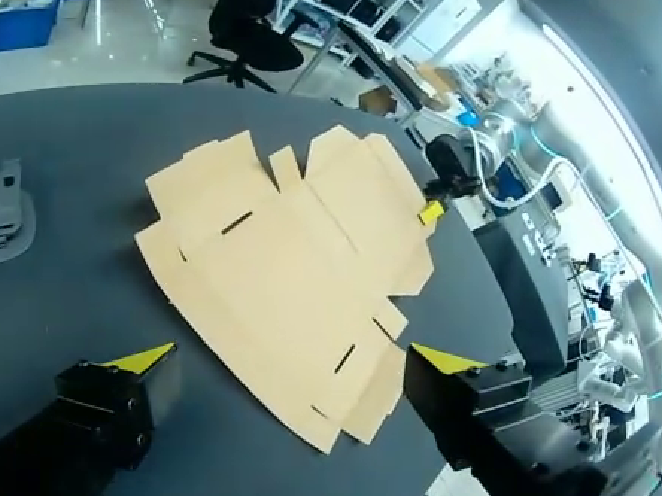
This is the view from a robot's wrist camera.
**Compute the depth of the point at x=51, y=210 in camera coordinates.**
21.3cm

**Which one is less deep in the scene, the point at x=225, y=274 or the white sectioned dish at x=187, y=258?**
The camera can't see the white sectioned dish from here.

